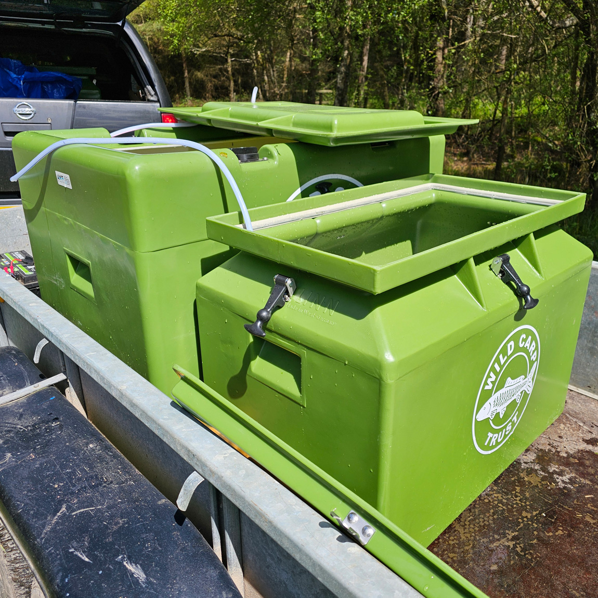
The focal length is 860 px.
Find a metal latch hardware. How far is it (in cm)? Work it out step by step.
Location: (272, 303)
Endpoints: (252, 334), (290, 278)
Size in pixels = sqrt((290 - 252)^2 + (334 - 278)^2) = 68 px
Physical size ≈ 14.1 cm
Distance from the camera = focal length * physical size / size in pixels = 860 * 14.1 / 68 = 178.3 cm
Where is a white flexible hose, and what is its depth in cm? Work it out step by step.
Location: (144, 140)
Endpoints: (48, 146), (232, 176)
Size in pixels = sqrt((232 - 48)^2 + (176 - 146)^2) = 186 px
Physical size ≈ 46.7 cm
Distance from the camera = focal length * physical size / size in pixels = 860 * 46.7 / 186 = 215.9 cm
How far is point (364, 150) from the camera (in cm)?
238.3
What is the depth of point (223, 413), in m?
1.742
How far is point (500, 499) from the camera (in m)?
2.022
